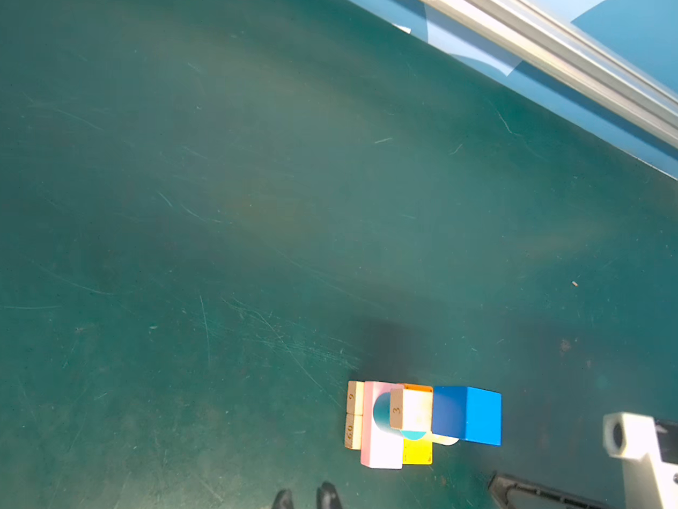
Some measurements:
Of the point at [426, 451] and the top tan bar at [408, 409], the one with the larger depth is the point at [426, 451].
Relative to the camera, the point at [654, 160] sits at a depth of 59.9 centimetres.
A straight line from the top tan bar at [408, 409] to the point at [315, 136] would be 23.5 centimetres long.
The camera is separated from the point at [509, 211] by 44.2 centimetres.
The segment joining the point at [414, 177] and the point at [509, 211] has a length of 13.3 centimetres.
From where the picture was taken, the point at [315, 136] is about 34.4 centimetres away.
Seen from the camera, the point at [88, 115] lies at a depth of 25.9 centimetres.
